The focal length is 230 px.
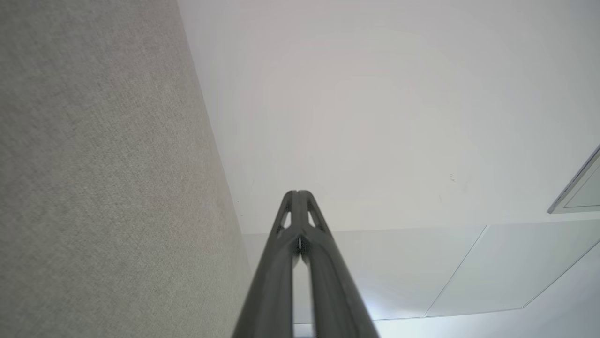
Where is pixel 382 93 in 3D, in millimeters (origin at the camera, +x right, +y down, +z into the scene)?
(163, -136, 460)

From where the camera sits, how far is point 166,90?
245mm

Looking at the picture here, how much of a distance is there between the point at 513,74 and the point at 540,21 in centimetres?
10.0

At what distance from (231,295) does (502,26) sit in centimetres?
68.0

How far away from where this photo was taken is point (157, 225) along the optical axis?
215mm

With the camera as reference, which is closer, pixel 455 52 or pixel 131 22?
pixel 131 22

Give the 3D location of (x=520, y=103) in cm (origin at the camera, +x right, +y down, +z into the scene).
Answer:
(44.2, -11.5, 44.7)

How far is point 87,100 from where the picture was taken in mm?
152

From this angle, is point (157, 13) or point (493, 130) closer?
point (157, 13)

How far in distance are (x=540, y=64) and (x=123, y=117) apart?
0.660m

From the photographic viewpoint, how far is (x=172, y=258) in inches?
9.15

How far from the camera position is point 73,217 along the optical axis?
14.0 cm

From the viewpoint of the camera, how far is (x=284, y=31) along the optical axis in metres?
0.409

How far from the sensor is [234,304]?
40.5 cm

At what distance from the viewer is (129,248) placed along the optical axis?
18.1cm

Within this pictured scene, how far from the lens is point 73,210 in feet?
0.457

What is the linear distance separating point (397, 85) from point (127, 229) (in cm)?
47.3

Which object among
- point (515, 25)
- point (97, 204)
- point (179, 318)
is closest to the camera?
point (97, 204)

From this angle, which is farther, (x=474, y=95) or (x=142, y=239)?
(x=474, y=95)

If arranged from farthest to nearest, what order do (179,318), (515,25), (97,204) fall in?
1. (515,25)
2. (179,318)
3. (97,204)

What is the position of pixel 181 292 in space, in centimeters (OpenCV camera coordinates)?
(-12.9, 14.2, 24.4)

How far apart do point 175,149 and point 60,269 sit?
0.144 m

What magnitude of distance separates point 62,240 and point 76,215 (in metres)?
0.016
